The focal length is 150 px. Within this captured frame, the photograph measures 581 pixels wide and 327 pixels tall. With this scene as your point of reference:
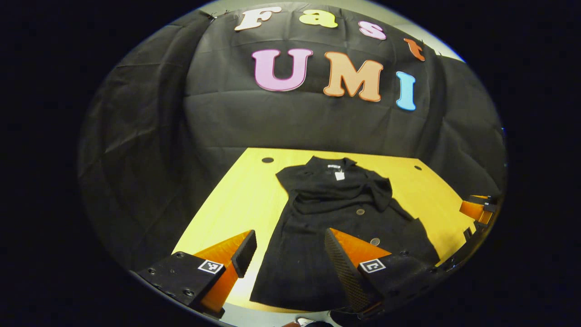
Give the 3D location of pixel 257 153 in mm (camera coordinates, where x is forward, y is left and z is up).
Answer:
(668, 157, 63)

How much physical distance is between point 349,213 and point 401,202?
23.7cm

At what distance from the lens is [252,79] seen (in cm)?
59.2

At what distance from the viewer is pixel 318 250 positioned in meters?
0.232

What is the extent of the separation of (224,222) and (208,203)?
0.296 feet

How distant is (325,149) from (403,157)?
1.828 ft

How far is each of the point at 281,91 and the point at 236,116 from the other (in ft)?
0.911

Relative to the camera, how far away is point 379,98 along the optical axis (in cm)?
58.3

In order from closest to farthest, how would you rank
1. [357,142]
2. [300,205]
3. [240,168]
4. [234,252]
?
[234,252] → [300,205] → [240,168] → [357,142]

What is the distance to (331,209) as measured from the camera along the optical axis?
0.328 m

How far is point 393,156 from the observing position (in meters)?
0.742

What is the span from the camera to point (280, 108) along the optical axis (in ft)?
2.192

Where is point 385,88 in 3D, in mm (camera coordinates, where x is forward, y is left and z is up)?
(541, -512, 464)

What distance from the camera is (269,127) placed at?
721 millimetres

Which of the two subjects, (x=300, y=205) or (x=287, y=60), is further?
(x=287, y=60)

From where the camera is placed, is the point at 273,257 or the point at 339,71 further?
the point at 339,71

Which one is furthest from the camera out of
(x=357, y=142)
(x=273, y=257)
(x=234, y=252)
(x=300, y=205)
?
(x=357, y=142)

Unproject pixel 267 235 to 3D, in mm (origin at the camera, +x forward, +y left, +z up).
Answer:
(269, 48, -171)

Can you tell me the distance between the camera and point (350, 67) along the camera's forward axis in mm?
517

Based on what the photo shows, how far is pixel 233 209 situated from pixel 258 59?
77.1cm

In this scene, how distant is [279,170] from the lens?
0.521 metres

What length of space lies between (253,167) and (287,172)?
143 millimetres
